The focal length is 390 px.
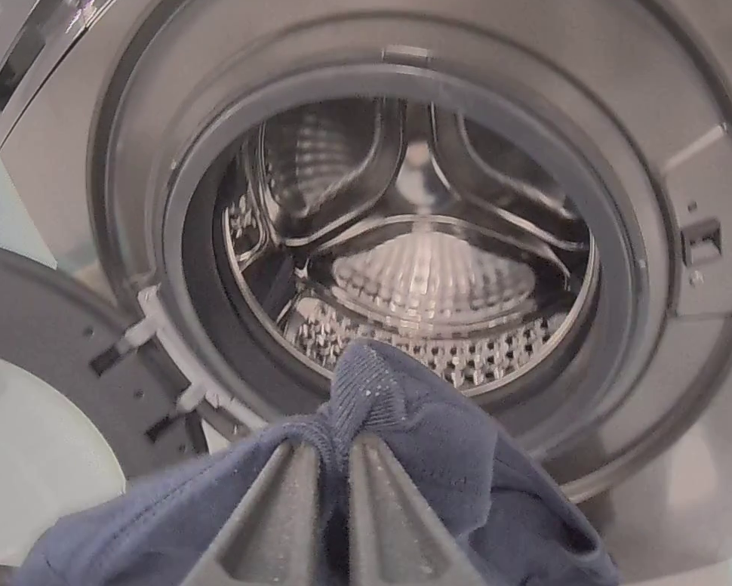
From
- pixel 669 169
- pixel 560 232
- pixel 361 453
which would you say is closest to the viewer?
pixel 361 453

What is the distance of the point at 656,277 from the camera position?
18.3cm

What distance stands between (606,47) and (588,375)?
18.2 cm

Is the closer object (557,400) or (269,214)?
(557,400)

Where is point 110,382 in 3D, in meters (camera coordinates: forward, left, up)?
(0.274, 0.199, -0.078)

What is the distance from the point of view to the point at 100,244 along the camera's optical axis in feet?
0.91

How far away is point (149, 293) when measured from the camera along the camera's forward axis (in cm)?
30.2

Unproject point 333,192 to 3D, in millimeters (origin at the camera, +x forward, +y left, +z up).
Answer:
(524, 44, 136)

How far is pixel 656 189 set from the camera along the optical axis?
0.529 feet

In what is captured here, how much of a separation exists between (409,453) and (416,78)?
0.486ft

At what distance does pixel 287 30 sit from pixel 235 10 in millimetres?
32

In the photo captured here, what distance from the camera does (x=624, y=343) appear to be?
207 millimetres

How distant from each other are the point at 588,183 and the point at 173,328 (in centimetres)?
31.7

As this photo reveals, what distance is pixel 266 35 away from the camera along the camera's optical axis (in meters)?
0.17

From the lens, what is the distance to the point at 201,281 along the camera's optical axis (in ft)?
0.98

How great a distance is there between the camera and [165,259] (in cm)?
26.4

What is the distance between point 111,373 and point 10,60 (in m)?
0.26

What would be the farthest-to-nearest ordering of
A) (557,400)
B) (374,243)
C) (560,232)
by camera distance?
(374,243) > (560,232) > (557,400)

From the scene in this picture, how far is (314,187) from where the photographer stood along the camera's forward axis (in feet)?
1.74

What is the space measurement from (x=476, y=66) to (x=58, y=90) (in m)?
0.28

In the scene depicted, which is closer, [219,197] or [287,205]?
[219,197]

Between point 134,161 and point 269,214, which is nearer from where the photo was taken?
point 134,161

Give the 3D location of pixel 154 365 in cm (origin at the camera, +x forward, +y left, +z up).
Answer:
(30.4, 17.5, -6.6)
